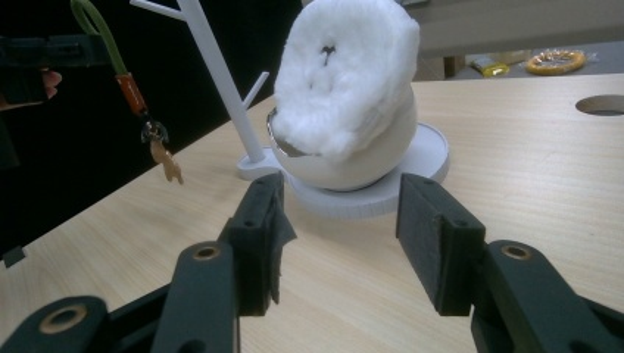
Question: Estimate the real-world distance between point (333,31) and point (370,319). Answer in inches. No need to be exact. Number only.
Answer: 8

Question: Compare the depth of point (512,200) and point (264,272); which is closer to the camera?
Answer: point (264,272)

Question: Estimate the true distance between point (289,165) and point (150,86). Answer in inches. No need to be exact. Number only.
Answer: 18

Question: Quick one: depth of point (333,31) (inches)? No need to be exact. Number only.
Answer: 10

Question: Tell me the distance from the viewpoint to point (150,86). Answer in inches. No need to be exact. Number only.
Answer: 24

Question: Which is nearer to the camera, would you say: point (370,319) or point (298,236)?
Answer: point (370,319)

